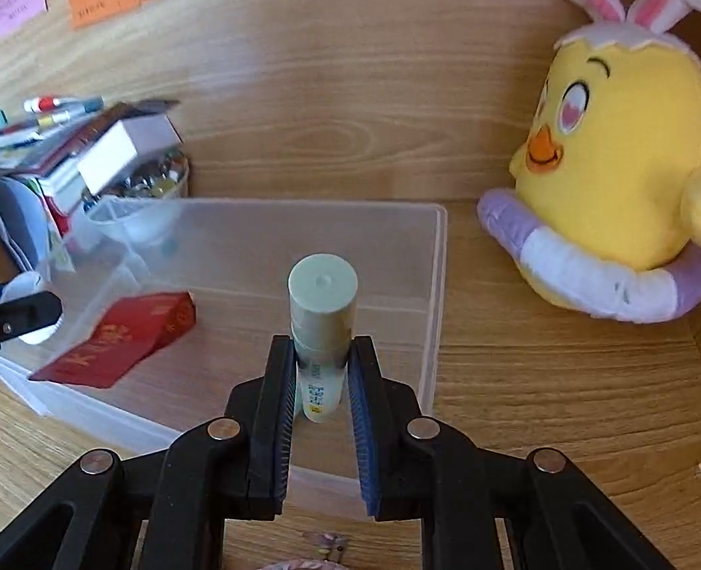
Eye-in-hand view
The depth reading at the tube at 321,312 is 9.1cm.
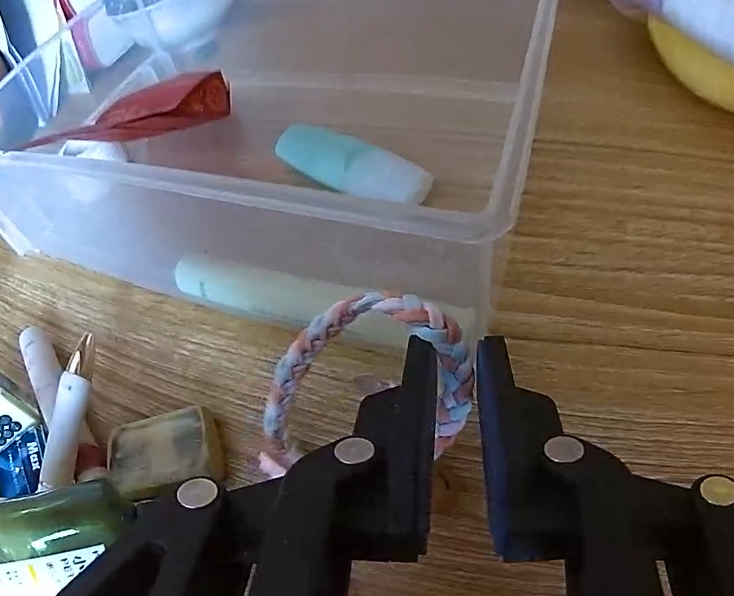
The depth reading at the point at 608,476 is 7.1cm.
